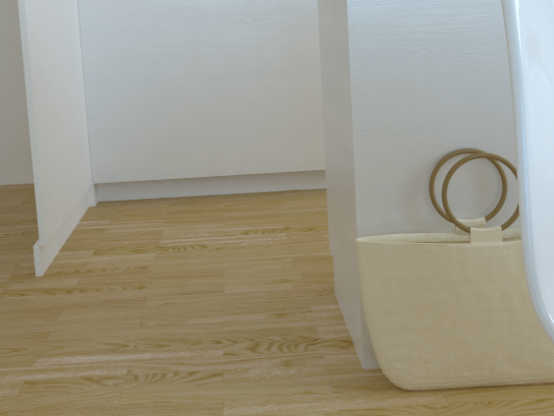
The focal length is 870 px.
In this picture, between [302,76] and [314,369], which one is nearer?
[314,369]

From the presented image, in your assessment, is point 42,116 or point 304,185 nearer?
point 42,116

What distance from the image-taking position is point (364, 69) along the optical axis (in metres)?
1.85

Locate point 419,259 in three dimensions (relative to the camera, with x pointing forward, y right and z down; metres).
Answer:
(1.81, 0.29, 0.10)

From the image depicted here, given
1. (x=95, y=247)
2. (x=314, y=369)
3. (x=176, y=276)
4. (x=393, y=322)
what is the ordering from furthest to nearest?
(x=95, y=247) > (x=176, y=276) > (x=314, y=369) > (x=393, y=322)

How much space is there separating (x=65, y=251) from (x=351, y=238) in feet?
4.48

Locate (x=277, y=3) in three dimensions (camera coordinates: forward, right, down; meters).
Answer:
(3.56, 0.00, -0.85)

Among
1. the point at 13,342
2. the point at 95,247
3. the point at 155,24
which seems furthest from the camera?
the point at 155,24

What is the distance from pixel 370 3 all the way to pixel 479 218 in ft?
1.70

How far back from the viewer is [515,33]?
87 centimetres

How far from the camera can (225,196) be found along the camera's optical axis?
12.4ft

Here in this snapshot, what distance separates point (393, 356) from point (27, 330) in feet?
3.32

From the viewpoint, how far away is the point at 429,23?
6.02 ft

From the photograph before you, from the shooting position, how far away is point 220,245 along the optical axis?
9.95ft

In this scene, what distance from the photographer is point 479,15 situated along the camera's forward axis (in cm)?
184

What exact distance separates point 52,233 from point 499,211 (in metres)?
1.53

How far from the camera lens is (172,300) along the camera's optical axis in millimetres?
2504

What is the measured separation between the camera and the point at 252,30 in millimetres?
3580

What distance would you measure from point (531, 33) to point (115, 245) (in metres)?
2.38

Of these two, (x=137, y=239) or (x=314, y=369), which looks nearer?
(x=314, y=369)

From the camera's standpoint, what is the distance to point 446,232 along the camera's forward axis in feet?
6.37

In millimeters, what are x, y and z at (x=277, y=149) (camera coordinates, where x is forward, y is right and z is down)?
(3703, 2, -247)

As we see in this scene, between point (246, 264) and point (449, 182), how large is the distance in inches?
40.9
